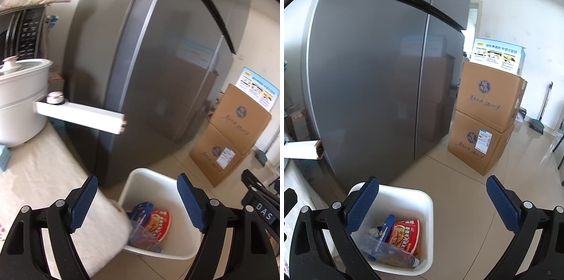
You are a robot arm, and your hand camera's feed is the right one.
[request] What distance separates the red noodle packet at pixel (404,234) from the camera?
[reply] 330 mm
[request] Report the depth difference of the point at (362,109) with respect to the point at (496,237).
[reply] -66 mm
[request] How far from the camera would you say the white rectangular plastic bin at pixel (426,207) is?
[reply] 315 mm
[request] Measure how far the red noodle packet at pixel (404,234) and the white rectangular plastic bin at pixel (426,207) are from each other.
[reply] 139 mm
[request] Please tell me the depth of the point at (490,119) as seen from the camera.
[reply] 620 mm
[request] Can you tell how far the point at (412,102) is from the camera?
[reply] 535 mm
